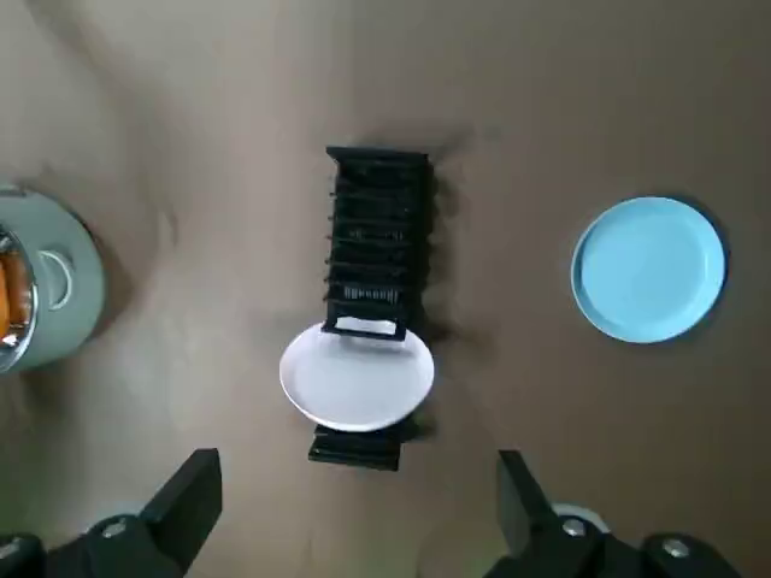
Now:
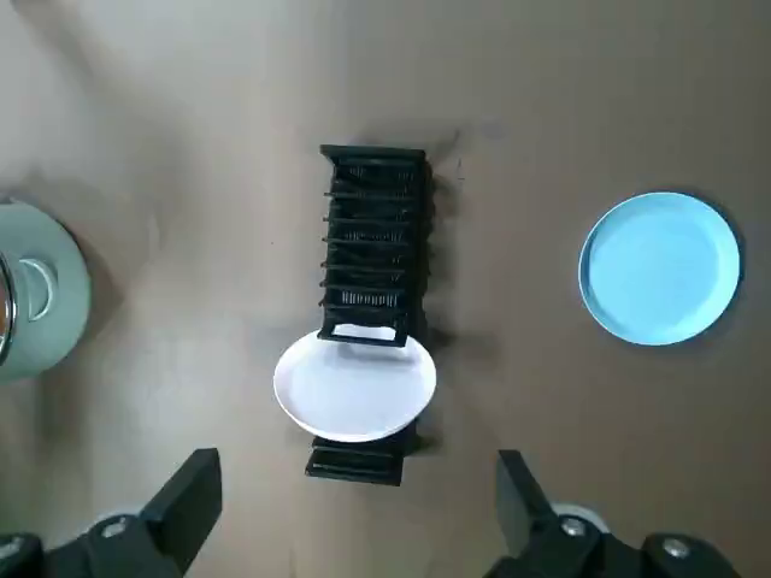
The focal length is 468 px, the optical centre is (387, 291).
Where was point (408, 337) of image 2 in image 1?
[408, 331]
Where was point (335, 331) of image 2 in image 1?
[338, 325]
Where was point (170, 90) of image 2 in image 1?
[181, 90]
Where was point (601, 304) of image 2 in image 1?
[593, 303]
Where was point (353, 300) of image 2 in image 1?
[355, 295]
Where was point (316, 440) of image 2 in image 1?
[319, 427]
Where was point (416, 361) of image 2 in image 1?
[415, 354]
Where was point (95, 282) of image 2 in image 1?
[108, 274]
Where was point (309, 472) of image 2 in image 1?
[312, 457]
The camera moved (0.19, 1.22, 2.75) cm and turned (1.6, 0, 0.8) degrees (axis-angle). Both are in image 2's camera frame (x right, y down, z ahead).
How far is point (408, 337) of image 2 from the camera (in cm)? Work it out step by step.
Match in image 1: (408, 331)
Lens distortion: small
Corrected for the turn = (408, 331) rotated by (-1.6, 0, -0.8) degrees = (409, 344)
Disparity in y = 344 - 337 = 7 px, too small to triangulate
Depth by eye ≈ 58.3 cm
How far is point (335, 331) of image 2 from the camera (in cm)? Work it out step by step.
Match in image 1: (338, 325)
Lens distortion: small
Corrected for the turn = (338, 325) rotated by (-1.6, 0, -0.8) degrees = (338, 339)
Disparity in y = 339 - 331 = 8 px, too small to triangulate
Depth by eye ≈ 58.0 cm
